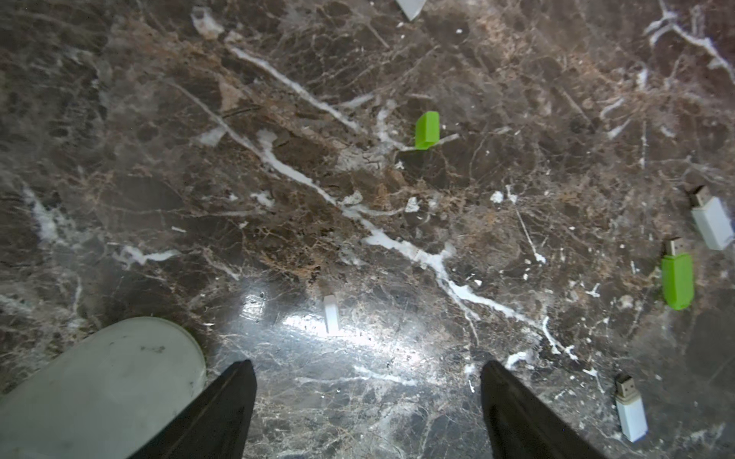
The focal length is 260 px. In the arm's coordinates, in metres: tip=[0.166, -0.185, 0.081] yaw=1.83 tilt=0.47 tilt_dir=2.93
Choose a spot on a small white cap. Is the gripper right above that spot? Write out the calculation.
Small white cap: at (330, 314)
Spot straight below the gripper: (339, 306)
Error right in the image: about -0.006 m
Error up in the image: about -0.004 m
Image right, in the arm's axes = (cos(yaw), sin(yaw)) = (cos(1.83), sin(1.83)) = (-0.256, 0.967)
Image up, in the arm's axes = (-sin(yaw), cos(yaw)) = (-0.967, -0.256)
Move = error right * image right + error up * image up = -0.006 * (-0.256, 0.967) + (-0.004) * (-0.967, -0.256) = (0.005, -0.005) m
Goal = tip + move = (0.166, -0.185) + (0.005, -0.005) = (0.171, -0.190) m
Distance to move = sqrt(0.005^2 + (-0.005)^2) = 0.007 m
Lined up (within 0.02 m)? 0.007 < 0.02, so yes
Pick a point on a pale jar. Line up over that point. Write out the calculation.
Pale jar: at (100, 389)
Spot straight below the gripper: (339, 306)
Error right in the image: about -0.100 m
Error up in the image: about -0.008 m
Image right, in the arm's axes = (cos(yaw), sin(yaw)) = (cos(1.83), sin(1.83)) = (-0.256, 0.967)
Image up, in the arm's axes = (-sin(yaw), cos(yaw)) = (-0.967, -0.256)
Move = error right * image right + error up * image up = -0.100 * (-0.256, 0.967) + (-0.008) * (-0.967, -0.256) = (0.033, -0.095) m
Goal = tip + move = (0.166, -0.185) + (0.033, -0.095) = (0.199, -0.280) m
Distance to move = sqrt(0.033^2 + (-0.095)^2) = 0.101 m
Lined up to begin with (within 0.02 m)? 0.101 >= 0.02, so no
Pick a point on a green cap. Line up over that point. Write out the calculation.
Green cap: at (427, 130)
Spot straight below the gripper: (339, 306)
Error right in the image: about 0.048 m
Error up in the image: about 0.101 m
Image right, in the arm's axes = (cos(yaw), sin(yaw)) = (cos(1.83), sin(1.83)) = (-0.256, 0.967)
Image up, in the arm's axes = (-sin(yaw), cos(yaw)) = (-0.967, -0.256)
Move = error right * image right + error up * image up = 0.048 * (-0.256, 0.967) + 0.101 * (-0.967, -0.256) = (-0.110, 0.021) m
Goal = tip + move = (0.166, -0.185) + (-0.110, 0.021) = (0.056, -0.164) m
Distance to move = sqrt((-0.110)^2 + 0.021^2) = 0.112 m
Lined up to begin with (within 0.02 m)? 0.112 >= 0.02, so no
